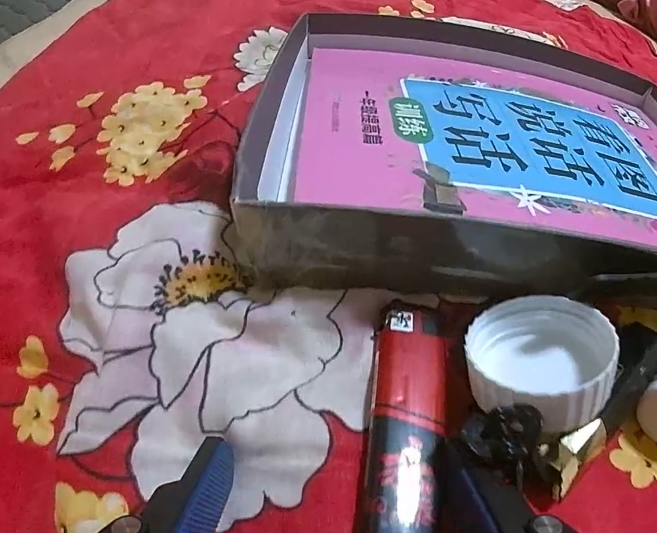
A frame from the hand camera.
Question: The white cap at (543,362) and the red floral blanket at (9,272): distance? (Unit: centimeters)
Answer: 21.0 cm.

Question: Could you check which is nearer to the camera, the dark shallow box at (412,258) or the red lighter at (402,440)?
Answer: The red lighter.

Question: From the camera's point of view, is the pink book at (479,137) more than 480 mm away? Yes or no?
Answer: No.

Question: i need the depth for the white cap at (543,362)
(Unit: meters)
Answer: 0.114 m.

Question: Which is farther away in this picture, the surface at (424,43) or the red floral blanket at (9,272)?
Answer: The surface at (424,43).

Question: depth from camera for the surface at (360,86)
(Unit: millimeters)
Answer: 235 mm.

